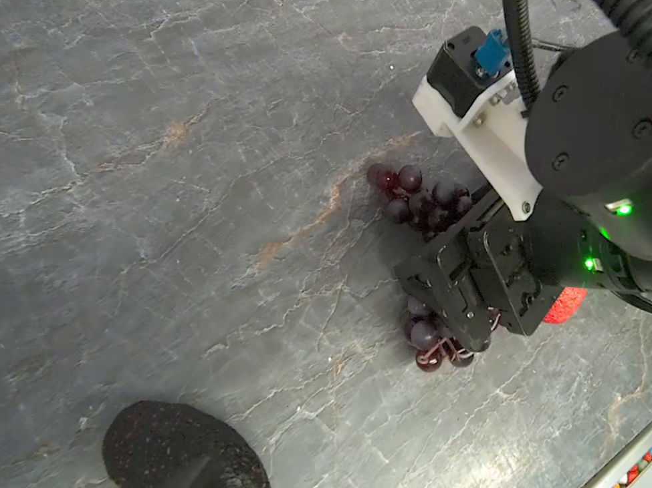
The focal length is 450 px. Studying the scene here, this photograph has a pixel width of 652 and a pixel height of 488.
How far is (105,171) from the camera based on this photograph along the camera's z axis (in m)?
0.326

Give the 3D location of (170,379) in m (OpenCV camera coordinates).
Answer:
(-0.086, 0.074, 0.296)

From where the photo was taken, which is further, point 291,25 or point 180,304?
point 291,25

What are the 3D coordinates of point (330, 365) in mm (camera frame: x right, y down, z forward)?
(6, 76, 312)

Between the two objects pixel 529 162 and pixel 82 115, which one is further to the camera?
pixel 82 115

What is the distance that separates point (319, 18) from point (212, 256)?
0.215m

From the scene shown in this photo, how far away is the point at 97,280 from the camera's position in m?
0.306

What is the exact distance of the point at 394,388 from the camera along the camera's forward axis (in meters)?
0.315

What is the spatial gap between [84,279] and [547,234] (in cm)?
26.5

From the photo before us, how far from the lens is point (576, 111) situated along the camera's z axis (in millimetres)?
133

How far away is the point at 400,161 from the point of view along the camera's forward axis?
0.370m

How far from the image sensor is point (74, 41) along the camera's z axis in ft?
1.145

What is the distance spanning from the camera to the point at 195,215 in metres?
0.328

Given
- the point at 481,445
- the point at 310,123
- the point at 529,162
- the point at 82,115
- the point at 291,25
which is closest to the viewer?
the point at 529,162

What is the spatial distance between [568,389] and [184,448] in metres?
0.277

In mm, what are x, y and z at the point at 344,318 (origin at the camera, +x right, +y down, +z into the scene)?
(16, 48, 324)

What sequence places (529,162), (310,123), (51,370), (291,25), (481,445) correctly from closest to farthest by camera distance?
(529,162) → (51,370) → (481,445) → (310,123) → (291,25)

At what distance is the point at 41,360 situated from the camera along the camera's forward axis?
0.951 ft

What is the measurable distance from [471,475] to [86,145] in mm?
326

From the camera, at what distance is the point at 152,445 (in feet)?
0.812

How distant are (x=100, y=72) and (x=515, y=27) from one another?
29.8 cm

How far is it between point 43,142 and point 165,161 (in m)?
0.066

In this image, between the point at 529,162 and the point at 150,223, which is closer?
the point at 529,162
